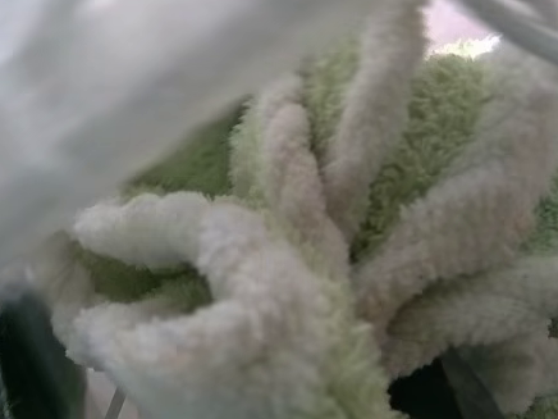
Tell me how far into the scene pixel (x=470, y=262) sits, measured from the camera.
6.2 centimeters
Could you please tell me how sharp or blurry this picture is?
Rather soft and blurry
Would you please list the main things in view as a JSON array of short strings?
["fluffy green and off-white fabric", "blurry pale object in the foreground", "dark areas near the bottom"]
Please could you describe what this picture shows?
It is a close-up of bunched, fluffy fabric in pale green and off-white, with a blurry whitish object across the upper left.
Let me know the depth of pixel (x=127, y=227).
6.5 centimeters
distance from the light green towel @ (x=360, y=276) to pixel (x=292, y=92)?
2.6 centimeters
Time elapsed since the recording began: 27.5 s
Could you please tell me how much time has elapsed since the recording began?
27.5 s
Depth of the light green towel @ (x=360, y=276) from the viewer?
6.2 centimeters
